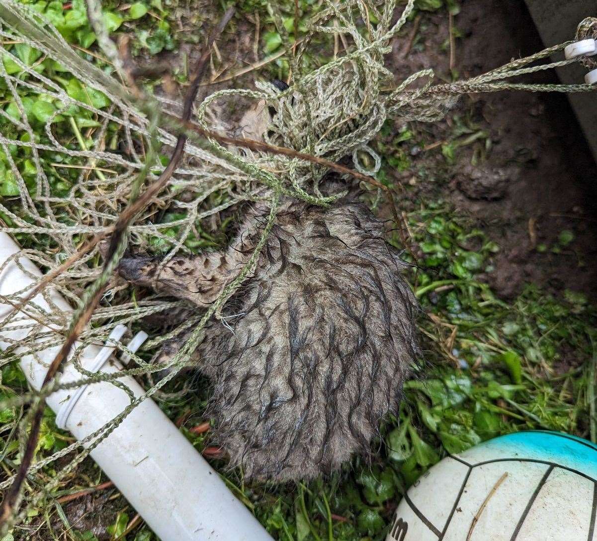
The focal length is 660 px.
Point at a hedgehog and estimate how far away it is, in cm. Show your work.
Position in the image: (296, 334)
Endpoints: (245, 131), (305, 477)
Apparent size = √((305 − 245)² + (477 − 131)²) = 351 px
True size ≈ 21.4 cm
Depth = focal length × true size / apparent size = 660 × 21.4 / 351 = 40.2 cm
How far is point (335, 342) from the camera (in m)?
0.39
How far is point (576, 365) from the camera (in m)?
0.50
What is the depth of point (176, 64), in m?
0.50
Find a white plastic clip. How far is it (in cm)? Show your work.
Position in the image: (97, 367)
Endpoints: (55, 422), (141, 331)
Apparent size = √((141 − 55)² + (422 − 331)²) = 125 px
True size ≈ 8.3 cm
Depth = focal length × true size / apparent size = 660 × 8.3 / 125 = 43.8 cm
